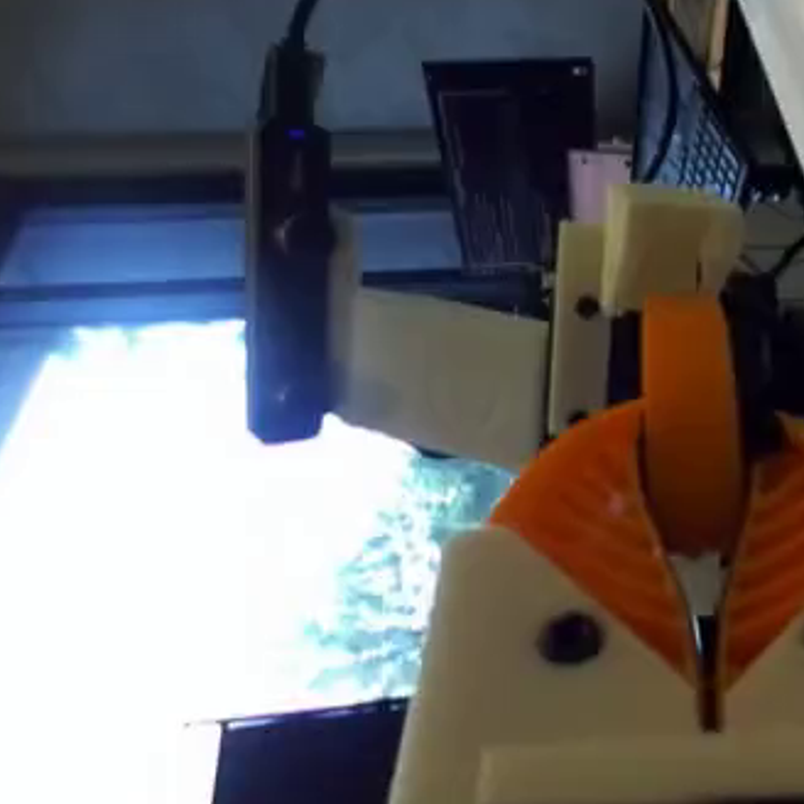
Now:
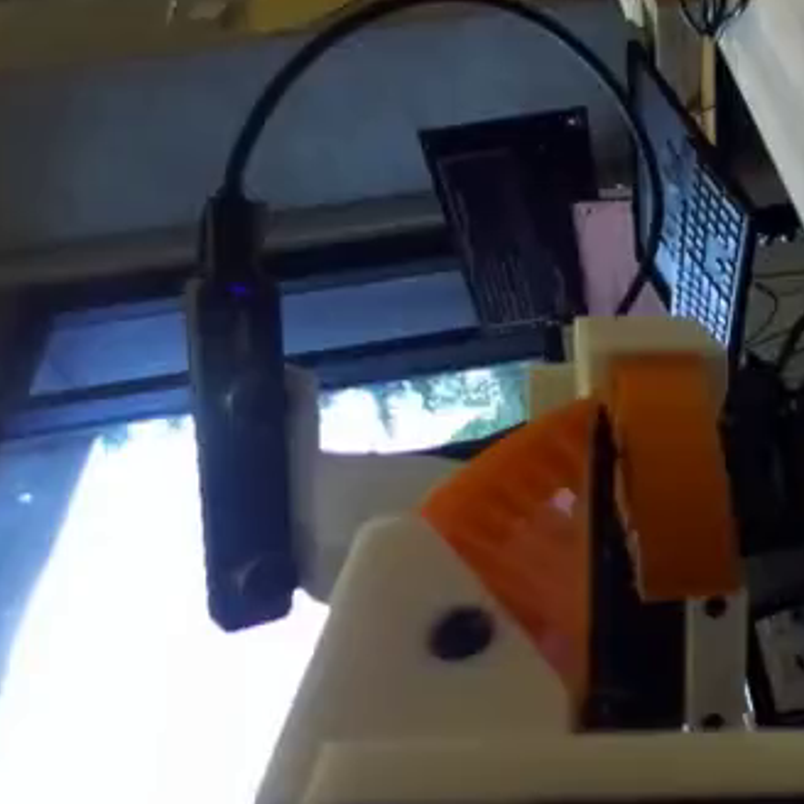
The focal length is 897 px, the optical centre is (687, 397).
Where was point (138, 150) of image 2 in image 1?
[130, 50]
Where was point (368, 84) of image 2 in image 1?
[374, 11]
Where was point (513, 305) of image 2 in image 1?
[499, 247]
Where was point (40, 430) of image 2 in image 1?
[3, 324]
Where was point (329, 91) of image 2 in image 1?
[333, 13]
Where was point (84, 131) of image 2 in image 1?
[76, 23]
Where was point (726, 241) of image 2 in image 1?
[723, 188]
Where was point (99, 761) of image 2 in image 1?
[37, 658]
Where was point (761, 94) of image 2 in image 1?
[773, 41]
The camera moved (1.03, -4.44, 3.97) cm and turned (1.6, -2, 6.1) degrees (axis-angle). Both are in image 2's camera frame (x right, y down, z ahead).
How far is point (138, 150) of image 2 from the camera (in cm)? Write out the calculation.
In image 1: (130, 50)
Lens distortion: small
Without the rotation = (130, 50) rotated by (-1.6, 2, -6.1) degrees = (146, 143)
Parallax in x = 146 − 138 = 8 px, too small to triangulate
Estimated depth ≈ 363.7 cm
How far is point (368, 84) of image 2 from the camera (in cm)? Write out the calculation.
In image 1: (374, 11)
Lens distortion: small
Without the rotation = (374, 11) rotated by (-1.6, 2, -6.1) degrees = (375, 78)
Parallax in x = 375 − 368 = 7 px, too small to triangulate
Estimated depth ≈ 355.2 cm
